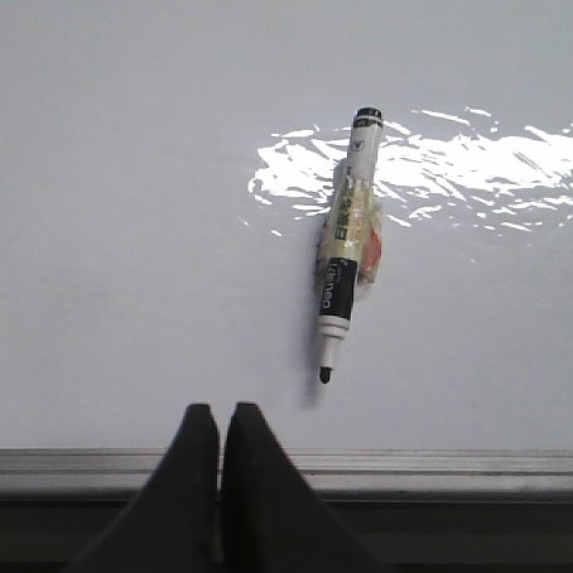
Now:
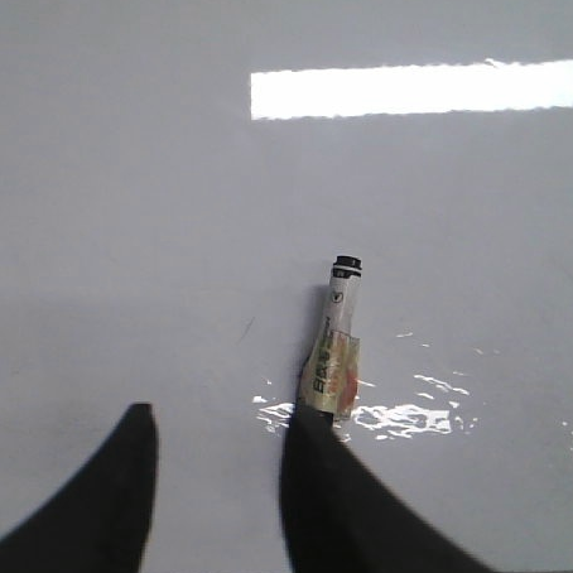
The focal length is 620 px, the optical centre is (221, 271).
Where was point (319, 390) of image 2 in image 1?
[341, 238]
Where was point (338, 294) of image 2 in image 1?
[360, 143]
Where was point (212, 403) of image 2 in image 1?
[226, 270]
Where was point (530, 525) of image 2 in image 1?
out of view
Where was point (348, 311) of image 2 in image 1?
[371, 159]
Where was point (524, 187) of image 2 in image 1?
[543, 66]
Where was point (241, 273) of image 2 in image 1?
[255, 146]
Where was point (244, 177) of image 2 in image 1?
[256, 58]
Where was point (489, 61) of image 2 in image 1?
out of view
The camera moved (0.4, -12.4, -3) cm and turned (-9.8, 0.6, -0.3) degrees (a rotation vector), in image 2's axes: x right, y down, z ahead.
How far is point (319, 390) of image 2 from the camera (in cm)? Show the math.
Match in image 1: (341, 238)
Lens distortion: small
Corrected for the turn = (341, 238) rotated by (9.8, -0.6, 0.3) degrees = (338, 130)
Disparity in y = 130 − 390 = -260 px
Pixels from centre = 130 − 271 = -141 px
Depth = (focal length × move down − pixels from centre × move ahead) ÷ disparity = (620 × (-12.4) − (-141) × (-3)) ÷ (-260) = (-7688 − 423) ÷ (-260) = -8111 ÷ (-260) = 31.2 cm
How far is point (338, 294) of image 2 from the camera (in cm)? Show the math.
Match in image 1: (360, 143)
Lens distortion: small
Corrected for the turn = (360, 143) rotated by (9.8, -0.6, 0.3) degrees = (361, 28)
Disparity in y = 28 − 294 = -266 px
Pixels from centre = 28 − 271 = -243 px
Depth = (focal length × move down − pixels from centre × move ahead) ÷ disparity = (620 × (-12.4) − (-243) × (-3)) ÷ (-266) = (-7688 − 729) ÷ (-266) = -8417 ÷ (-266) = 31.6 cm
